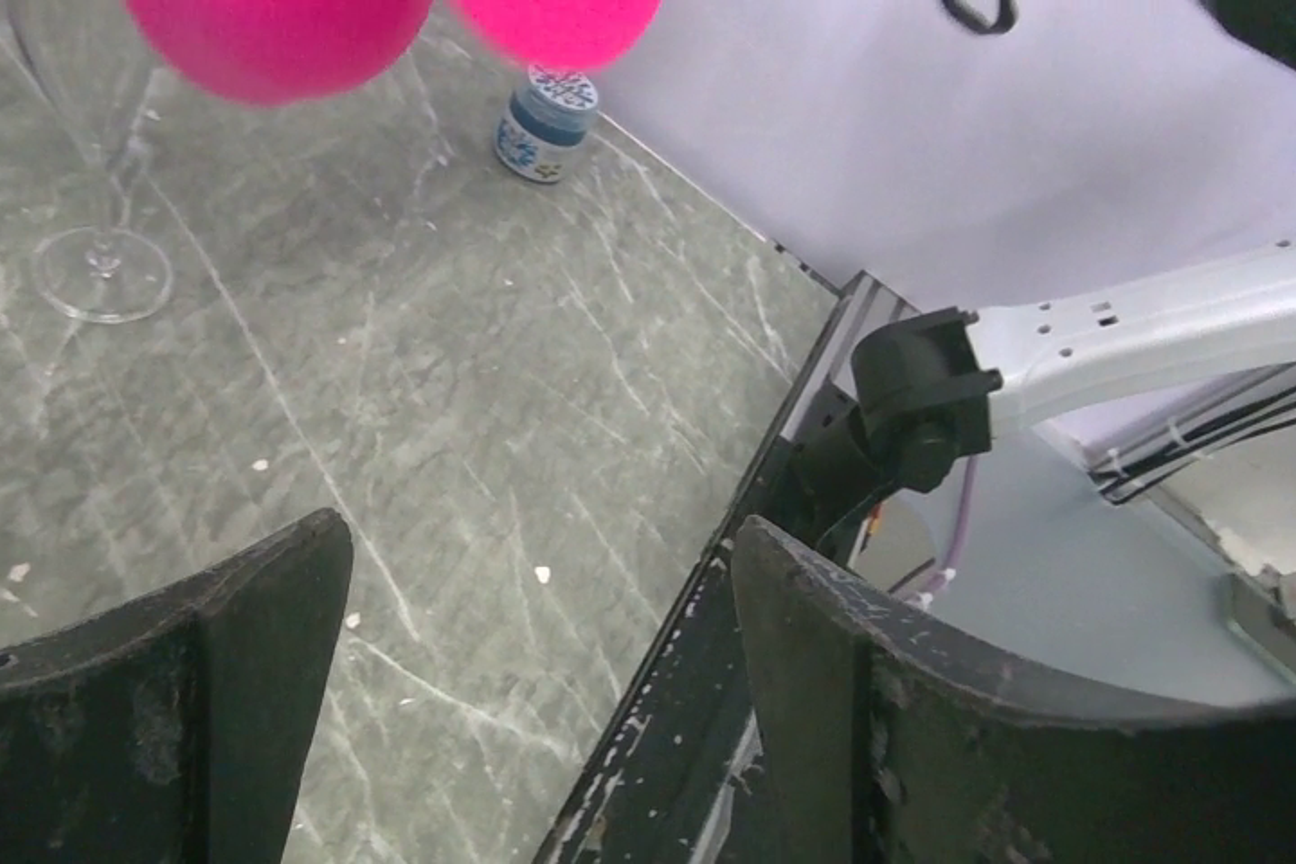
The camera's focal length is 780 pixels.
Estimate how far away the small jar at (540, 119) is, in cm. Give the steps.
True size ≈ 6.4 cm
Edges: (507, 102), (584, 142)
Size in the image = sqrt((584 - 507)^2 + (142 - 102)^2) = 87 px
Depth = focal length * true size / size in the image = 780 * 6.4 / 87 = 57.4 cm
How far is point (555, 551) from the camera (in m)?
0.44
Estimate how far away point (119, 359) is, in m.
0.40
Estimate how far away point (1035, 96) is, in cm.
59.1
